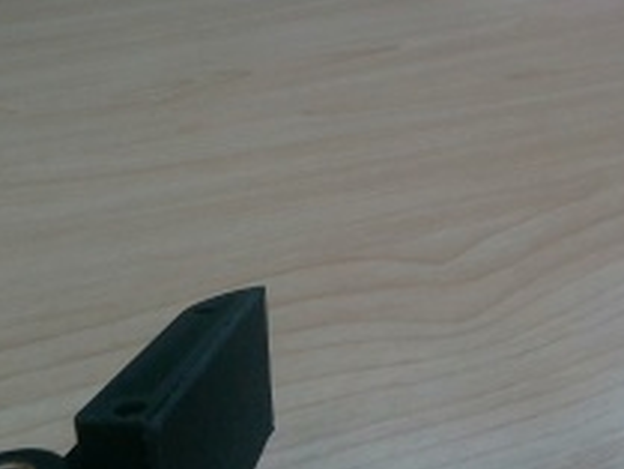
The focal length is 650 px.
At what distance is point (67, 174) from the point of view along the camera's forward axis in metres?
0.26

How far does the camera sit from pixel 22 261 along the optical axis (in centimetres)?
22.1

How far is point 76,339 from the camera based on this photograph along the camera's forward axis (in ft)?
0.62

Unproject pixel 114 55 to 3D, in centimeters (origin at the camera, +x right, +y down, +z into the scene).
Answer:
(-9.5, -8.8, 35.0)

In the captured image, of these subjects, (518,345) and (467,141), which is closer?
(518,345)

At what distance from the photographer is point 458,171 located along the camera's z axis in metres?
0.23

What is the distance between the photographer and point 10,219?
242 millimetres

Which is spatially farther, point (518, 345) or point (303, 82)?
point (303, 82)

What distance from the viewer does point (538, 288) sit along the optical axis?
0.17 m

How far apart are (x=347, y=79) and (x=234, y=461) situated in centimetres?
23.3

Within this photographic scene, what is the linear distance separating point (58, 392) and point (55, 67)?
0.22 meters

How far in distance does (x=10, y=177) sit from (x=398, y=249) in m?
0.15

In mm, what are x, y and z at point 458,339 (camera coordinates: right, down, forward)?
(38, 27, 164)

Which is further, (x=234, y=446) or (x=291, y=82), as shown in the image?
(x=291, y=82)

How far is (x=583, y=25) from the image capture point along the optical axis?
0.32m

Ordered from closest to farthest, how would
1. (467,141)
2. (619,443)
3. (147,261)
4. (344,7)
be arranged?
(619,443) → (147,261) → (467,141) → (344,7)

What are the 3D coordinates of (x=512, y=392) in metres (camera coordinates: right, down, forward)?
(0.048, 0.038, 0.148)

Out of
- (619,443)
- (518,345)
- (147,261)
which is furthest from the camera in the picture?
(147,261)

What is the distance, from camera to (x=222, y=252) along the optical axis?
209mm

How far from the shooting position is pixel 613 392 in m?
0.14

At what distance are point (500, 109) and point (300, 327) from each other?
136mm

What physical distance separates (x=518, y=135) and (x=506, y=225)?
0.06 m

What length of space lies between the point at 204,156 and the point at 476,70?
4.93 inches
